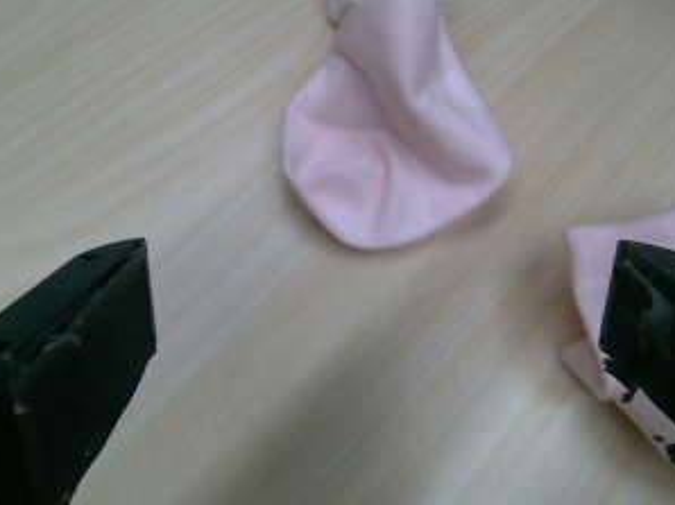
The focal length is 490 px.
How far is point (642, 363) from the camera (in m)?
0.080
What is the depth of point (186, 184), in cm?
17.7
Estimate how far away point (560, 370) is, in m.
0.161
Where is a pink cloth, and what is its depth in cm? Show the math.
Pixel: (397, 159)
Edges: (287, 138), (465, 70)
Size in pixels = √((465 − 287)² + (138 − 70)²) = 191 px
Physical size ≈ 7.0 cm
Distance = focal length × physical size / size in pixels = 490 × 7.0 / 191 = 18.0 cm
